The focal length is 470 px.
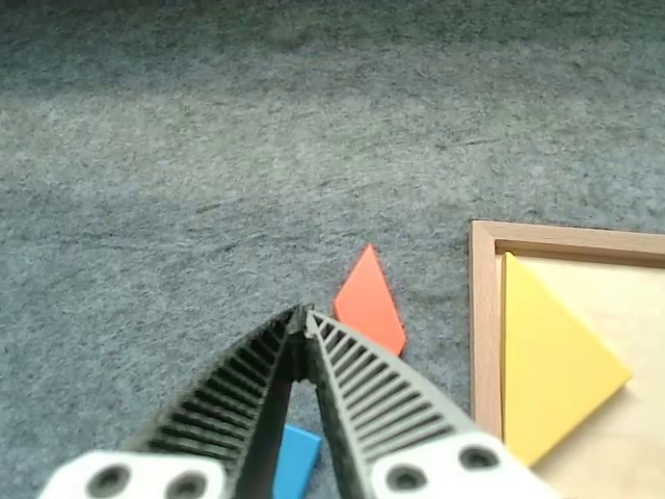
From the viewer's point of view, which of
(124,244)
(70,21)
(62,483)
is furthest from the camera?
(70,21)

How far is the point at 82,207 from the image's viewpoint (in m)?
0.242

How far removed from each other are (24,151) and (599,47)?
1.102ft

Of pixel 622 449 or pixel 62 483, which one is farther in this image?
pixel 622 449

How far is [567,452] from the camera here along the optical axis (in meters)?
0.179

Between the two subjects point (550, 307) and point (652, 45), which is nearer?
point (550, 307)

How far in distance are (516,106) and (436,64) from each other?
0.053 metres

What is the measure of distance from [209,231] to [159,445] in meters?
0.159

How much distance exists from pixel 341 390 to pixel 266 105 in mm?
208

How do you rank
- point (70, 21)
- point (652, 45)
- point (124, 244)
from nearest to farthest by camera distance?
point (124, 244)
point (652, 45)
point (70, 21)

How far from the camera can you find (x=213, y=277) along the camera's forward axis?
22.1cm

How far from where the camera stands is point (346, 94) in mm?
270

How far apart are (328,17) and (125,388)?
246 millimetres

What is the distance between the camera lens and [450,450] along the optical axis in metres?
0.077

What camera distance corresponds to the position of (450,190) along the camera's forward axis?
237 mm

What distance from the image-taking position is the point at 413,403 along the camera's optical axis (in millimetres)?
90

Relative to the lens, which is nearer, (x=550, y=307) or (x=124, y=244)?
(x=550, y=307)

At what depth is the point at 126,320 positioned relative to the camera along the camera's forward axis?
0.213 m

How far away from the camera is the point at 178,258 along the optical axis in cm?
22.6

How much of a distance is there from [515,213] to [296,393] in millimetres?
134

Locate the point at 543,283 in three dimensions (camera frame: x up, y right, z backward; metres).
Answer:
(-0.015, 0.095, -0.210)

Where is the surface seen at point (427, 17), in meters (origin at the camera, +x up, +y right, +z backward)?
(0.146, 0.061, -0.297)

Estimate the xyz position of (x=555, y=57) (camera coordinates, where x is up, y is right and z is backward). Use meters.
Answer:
(0.112, 0.131, -0.276)
